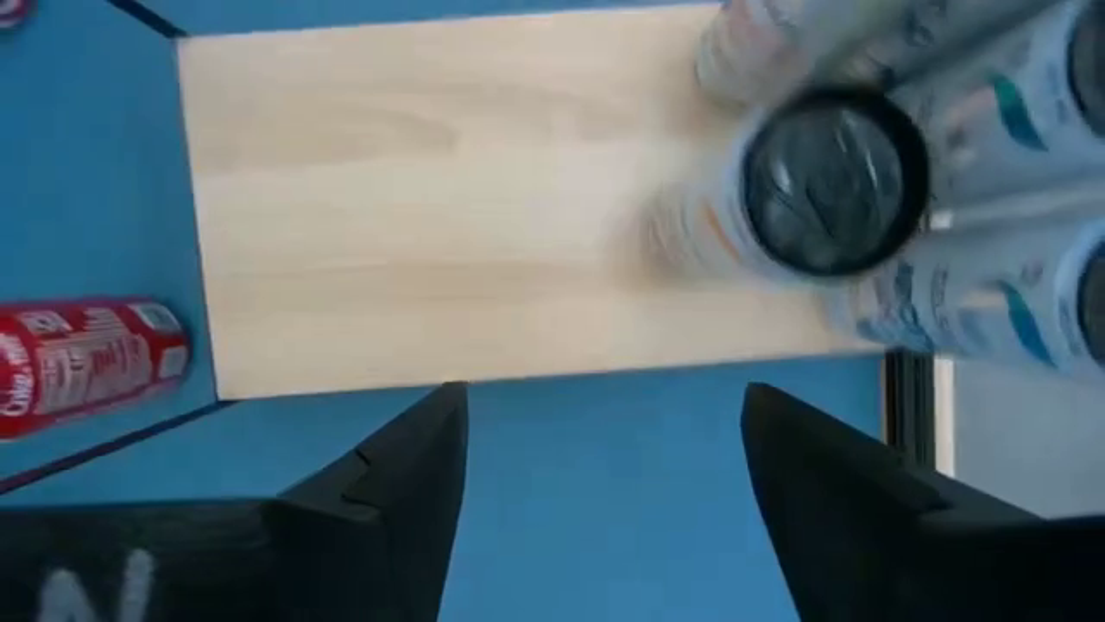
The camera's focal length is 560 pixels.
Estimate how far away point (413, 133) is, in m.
0.296
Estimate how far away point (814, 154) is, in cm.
15.3
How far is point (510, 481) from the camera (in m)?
0.355
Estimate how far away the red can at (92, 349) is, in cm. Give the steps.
Actual size ≈ 5.6 cm
Edge pixels: (90, 300), (95, 409)
Apparent size = sqrt((95 - 90)^2 + (409 - 300)^2) = 109 px
Depth = focal length * actual size / apparent size = 560 * 5.6 / 109 = 28.8 cm
